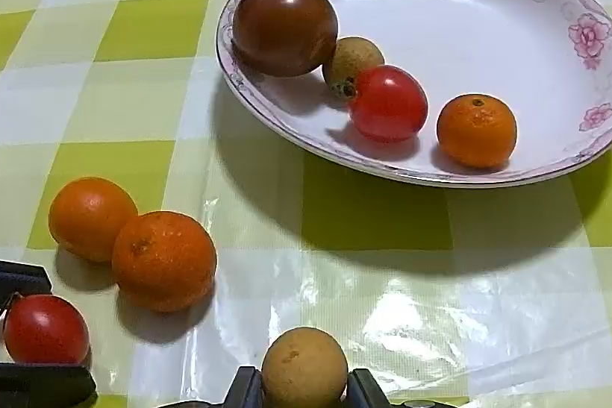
viewer distance to the small orange @ (166,258): 16.9 cm.
the white floral plate @ (473,16) distance from lens: 25.9 cm.
width (the small orange @ (166,258)): 3.5 cm.
the red cherry tomato @ (389,107) - width: 2.8 cm.
